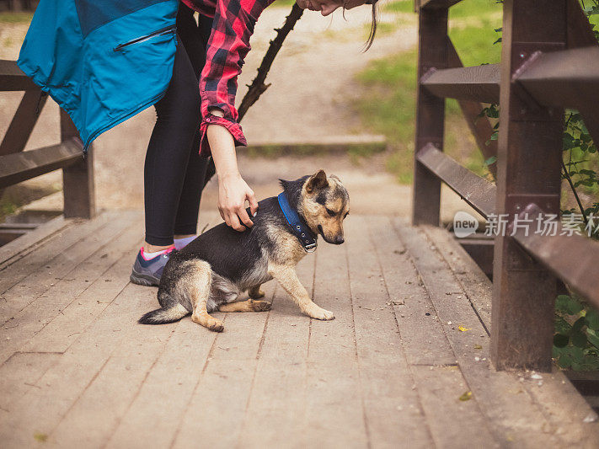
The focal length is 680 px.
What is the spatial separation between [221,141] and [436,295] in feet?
3.94

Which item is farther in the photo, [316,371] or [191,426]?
[316,371]

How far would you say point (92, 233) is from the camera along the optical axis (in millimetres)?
4210

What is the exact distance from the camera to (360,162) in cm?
780

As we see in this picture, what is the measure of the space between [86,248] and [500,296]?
2.56 metres

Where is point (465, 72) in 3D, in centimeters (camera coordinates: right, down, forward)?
(76, -69, 308)

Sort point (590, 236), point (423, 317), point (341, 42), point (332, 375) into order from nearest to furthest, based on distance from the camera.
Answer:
point (332, 375) < point (423, 317) < point (590, 236) < point (341, 42)

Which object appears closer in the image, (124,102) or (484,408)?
(484,408)

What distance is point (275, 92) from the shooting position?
9.13 m

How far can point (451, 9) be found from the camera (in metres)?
11.8

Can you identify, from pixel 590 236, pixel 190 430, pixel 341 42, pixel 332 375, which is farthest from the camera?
pixel 341 42

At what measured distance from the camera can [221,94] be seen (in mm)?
2613

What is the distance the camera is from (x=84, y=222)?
4504mm

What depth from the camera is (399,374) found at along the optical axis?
217 centimetres

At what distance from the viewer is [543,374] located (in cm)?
212

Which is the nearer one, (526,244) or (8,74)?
(526,244)

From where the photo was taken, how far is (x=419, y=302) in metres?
2.94

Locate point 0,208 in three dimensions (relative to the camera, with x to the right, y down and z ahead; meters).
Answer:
(-2.94, -0.16, 6.65)

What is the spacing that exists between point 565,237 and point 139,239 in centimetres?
282

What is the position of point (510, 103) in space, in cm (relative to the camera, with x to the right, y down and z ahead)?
(63, -36, 202)

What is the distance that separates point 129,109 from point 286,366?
4.16ft

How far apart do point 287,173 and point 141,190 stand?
1.59 meters

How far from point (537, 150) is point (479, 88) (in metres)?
0.80
